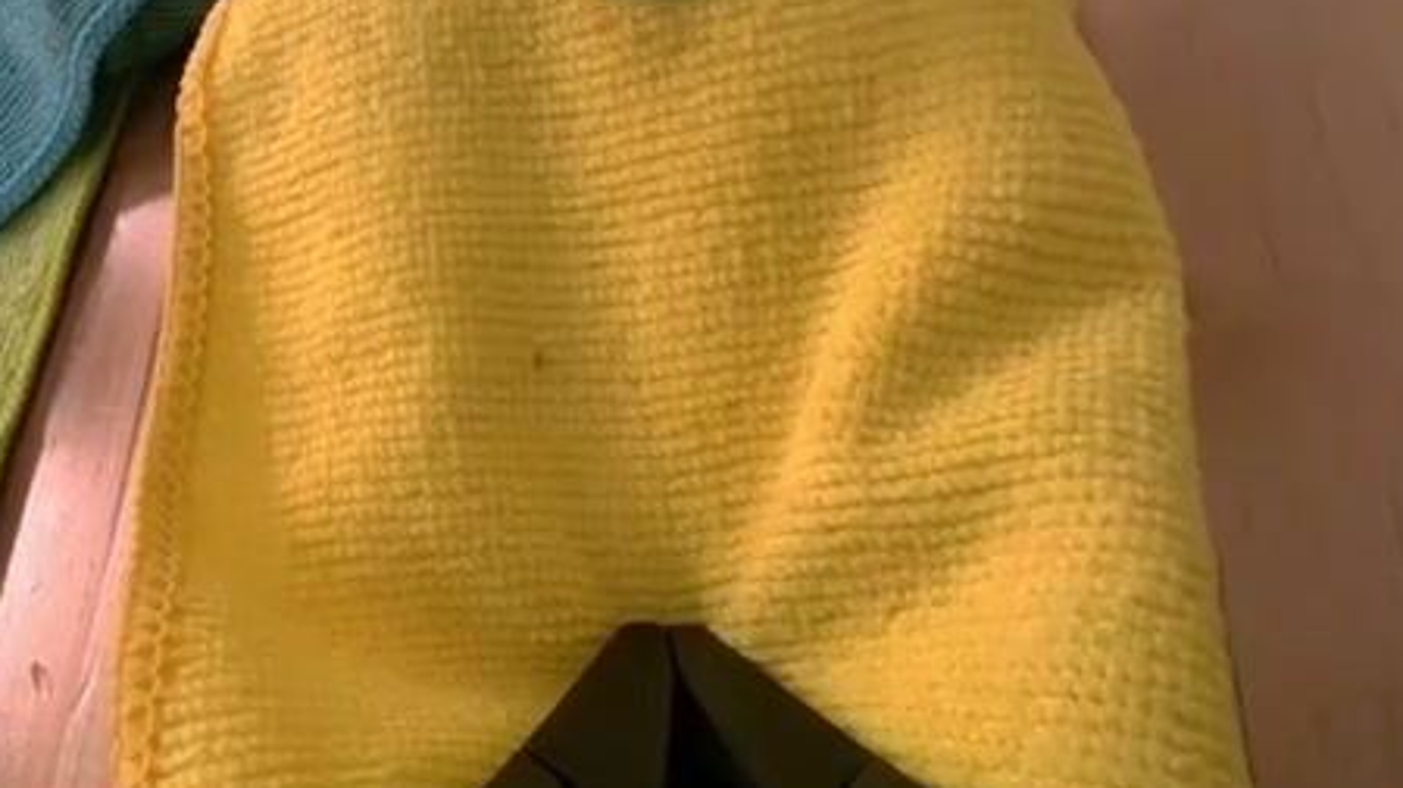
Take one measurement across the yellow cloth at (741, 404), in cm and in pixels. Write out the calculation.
True size ≈ 10.6 cm
Opposite edges: (157, 404), (1185, 404)
Size in pixels = 1185 - 157 = 1028 px
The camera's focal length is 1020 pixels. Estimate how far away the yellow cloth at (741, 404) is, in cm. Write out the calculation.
Depth = focal length × true size / size in pixels = 1020 × 10.6 / 1028 = 10.5 cm
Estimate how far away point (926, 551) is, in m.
0.10
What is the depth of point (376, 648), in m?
0.11
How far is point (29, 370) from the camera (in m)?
0.14
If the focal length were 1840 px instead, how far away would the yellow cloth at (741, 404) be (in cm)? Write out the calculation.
Depth = focal length × true size / size in pixels = 1840 × 10.6 / 1028 = 19.0 cm
